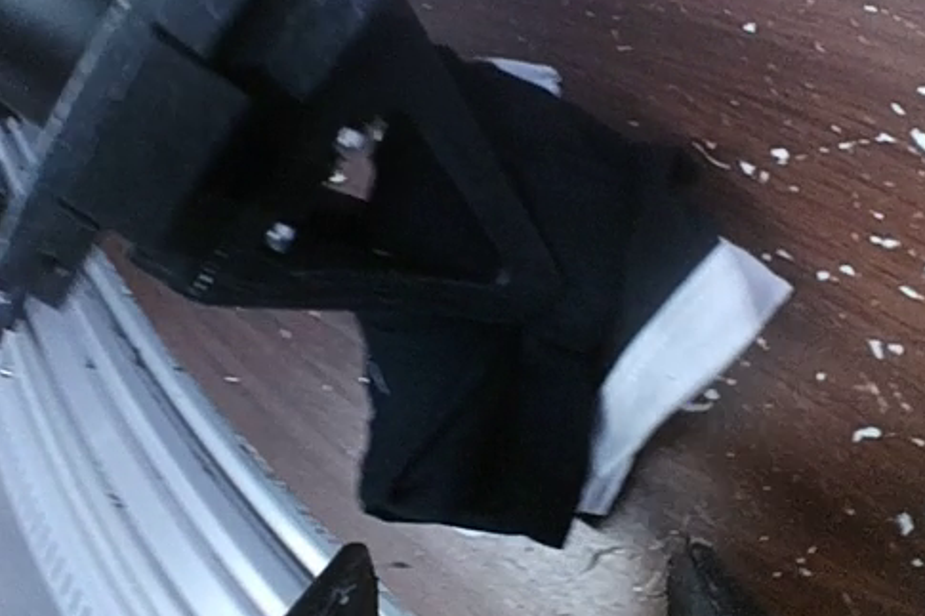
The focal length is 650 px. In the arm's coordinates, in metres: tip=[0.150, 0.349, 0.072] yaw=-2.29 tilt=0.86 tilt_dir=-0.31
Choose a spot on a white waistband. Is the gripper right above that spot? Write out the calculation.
White waistband: pixel (685, 348)
Going straight down, the gripper lands at: (632, 530)
Offset right in the picture ≈ 0.020 m
Offset up in the picture ≈ 0.041 m
Picture right, in the arm's axes = (cos(yaw), sin(yaw)) = (cos(-2.29), sin(-2.29)) = (-0.659, -0.752)
Picture up, in the arm's axes = (-sin(yaw), cos(yaw)) = (0.752, -0.659)
Move = offset right × picture right + offset up × picture up = 0.020 × (-0.659, -0.752) + 0.041 × (0.752, -0.659) = (0.018, -0.042) m
Goal = tip + move = (0.150, 0.349) + (0.018, -0.042) = (0.168, 0.307) m
Distance to move = √(0.018² + (-0.042)²) = 0.046 m
Lined up (within 0.02 m)? 0.046 ≥ 0.02, so no
